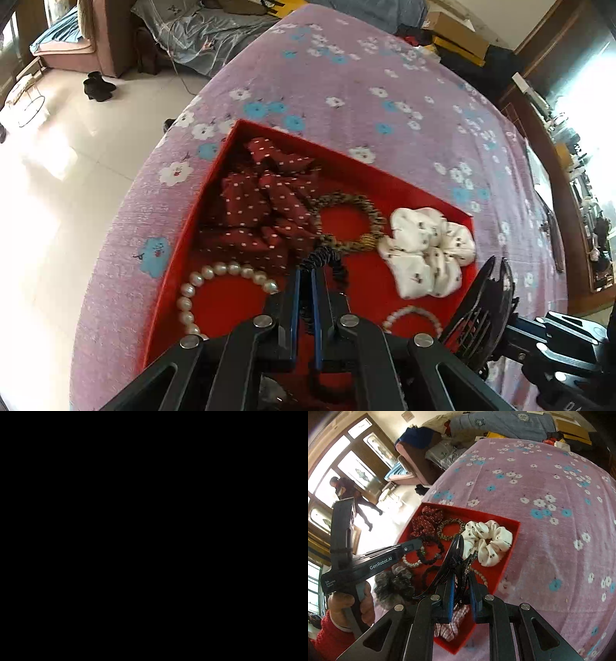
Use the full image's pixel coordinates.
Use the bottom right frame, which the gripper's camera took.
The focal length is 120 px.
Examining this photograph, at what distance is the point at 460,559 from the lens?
4.67 inches

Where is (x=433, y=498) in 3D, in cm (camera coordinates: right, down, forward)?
(-7.6, -12.8, 31.3)

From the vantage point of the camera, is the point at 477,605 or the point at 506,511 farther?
the point at 506,511

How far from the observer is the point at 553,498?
19.1 centimetres

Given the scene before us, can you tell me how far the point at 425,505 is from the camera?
10.77 inches

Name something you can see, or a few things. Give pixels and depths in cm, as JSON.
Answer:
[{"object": "bedspread", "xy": [548, 526], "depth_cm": 17.9}, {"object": "red tray", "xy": [515, 529], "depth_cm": 17.7}, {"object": "white scrunchie", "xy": [488, 539], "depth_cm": 19.2}, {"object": "grey fuzzy scrunchie", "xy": [394, 584], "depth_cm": 19.0}]

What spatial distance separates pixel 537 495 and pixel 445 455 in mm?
1423

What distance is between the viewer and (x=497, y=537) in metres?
0.17

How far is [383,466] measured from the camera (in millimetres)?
2221

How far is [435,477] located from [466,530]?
1838mm

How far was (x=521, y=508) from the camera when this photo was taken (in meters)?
0.21

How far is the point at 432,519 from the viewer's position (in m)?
0.25

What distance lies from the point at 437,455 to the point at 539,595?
164.1 centimetres

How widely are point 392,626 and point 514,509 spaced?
256mm

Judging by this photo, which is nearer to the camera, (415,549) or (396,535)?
(415,549)

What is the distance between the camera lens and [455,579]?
10.7 cm

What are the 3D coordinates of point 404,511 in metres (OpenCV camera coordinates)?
(-0.916, -0.530, 1.763)
